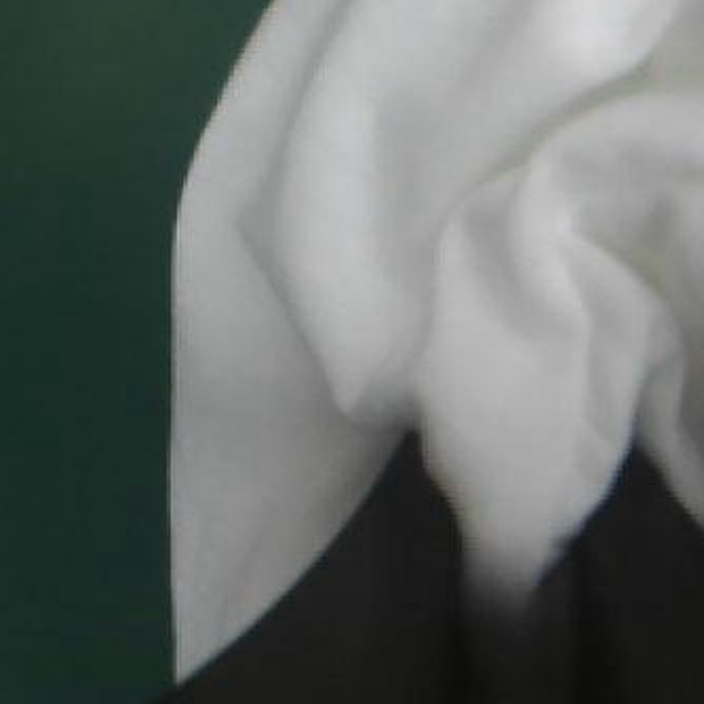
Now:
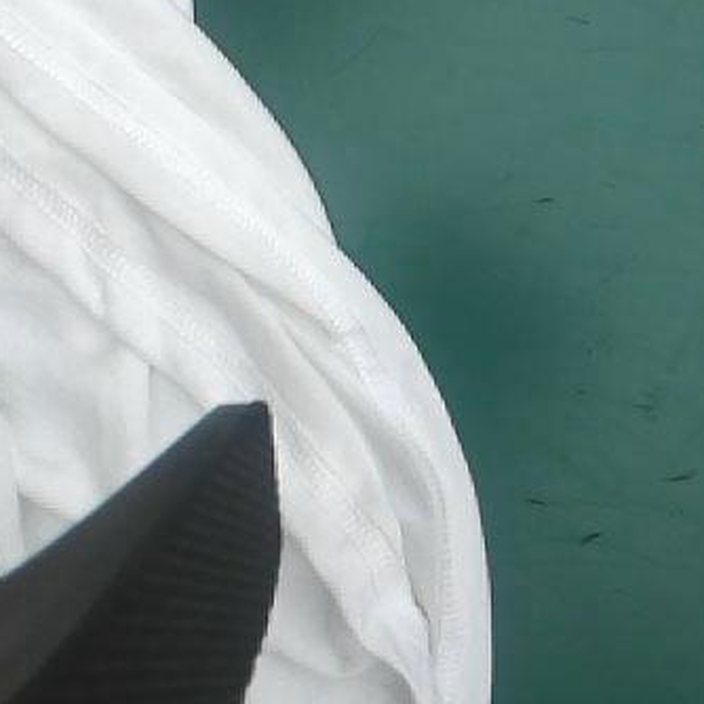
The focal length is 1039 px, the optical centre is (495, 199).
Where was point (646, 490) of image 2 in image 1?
out of view
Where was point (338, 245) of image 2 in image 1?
out of view
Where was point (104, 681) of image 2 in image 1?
on the gripper
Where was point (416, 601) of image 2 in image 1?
out of view
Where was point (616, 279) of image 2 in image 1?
out of view
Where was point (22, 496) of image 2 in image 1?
out of view
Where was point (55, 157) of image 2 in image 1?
out of view
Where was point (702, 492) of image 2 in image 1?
out of view
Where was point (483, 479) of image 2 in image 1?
out of view
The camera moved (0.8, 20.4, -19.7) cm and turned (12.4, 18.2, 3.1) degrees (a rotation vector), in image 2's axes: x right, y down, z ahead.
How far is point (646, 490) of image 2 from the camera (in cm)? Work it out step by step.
Match in image 1: out of view, so can't triangulate
Depth ≈ 31.6 cm
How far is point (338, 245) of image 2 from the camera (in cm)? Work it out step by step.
Match in image 1: out of view, so can't triangulate
Depth ≈ 31.1 cm
